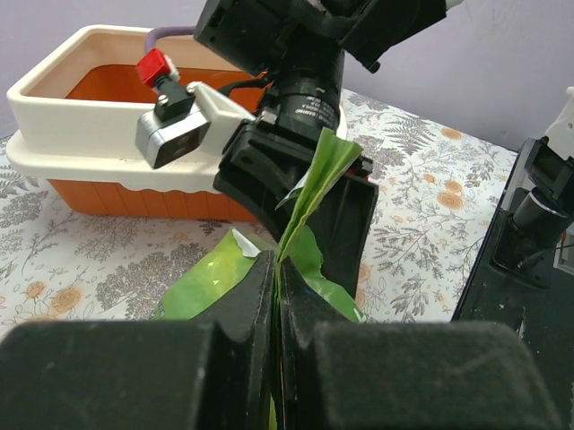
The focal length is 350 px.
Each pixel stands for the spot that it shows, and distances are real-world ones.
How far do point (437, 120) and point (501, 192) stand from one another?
261mm

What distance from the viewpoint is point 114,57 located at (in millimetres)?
530

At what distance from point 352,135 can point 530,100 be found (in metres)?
0.341

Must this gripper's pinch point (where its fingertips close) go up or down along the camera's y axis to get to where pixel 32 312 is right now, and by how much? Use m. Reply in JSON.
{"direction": "down", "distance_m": 0.080}

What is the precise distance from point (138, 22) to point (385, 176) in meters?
0.582

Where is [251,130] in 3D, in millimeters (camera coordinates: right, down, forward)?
(-17, -53, 211)

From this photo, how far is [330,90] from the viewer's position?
260 mm

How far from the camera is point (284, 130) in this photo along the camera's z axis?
0.223 metres

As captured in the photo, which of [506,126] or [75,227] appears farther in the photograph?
[506,126]

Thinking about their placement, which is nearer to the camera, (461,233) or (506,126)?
(461,233)

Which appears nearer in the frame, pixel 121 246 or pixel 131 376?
pixel 131 376

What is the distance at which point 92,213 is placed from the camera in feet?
1.497

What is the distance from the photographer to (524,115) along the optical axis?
67.0 centimetres

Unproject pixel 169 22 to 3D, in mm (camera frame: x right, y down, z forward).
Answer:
(-244, -430, 766)

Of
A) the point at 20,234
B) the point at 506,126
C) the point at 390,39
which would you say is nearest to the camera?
the point at 390,39

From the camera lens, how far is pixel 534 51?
1.994 ft

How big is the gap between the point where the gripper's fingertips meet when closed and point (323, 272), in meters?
0.082

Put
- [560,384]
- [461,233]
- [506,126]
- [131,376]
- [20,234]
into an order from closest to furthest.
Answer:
[131,376]
[560,384]
[20,234]
[461,233]
[506,126]

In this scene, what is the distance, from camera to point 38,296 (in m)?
0.375

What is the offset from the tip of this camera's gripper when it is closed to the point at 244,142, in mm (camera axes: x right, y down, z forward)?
(-20, -63, 61)

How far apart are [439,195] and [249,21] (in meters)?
0.425

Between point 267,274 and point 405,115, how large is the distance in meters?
0.714

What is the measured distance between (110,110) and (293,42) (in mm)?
195

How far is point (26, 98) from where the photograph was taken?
1.103ft

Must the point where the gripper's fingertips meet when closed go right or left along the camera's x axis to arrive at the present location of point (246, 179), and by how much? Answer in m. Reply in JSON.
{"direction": "left", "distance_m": 0.023}

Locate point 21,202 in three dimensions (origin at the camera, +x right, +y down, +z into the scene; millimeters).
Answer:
(-350, -22, 472)

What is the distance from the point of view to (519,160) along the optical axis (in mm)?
642
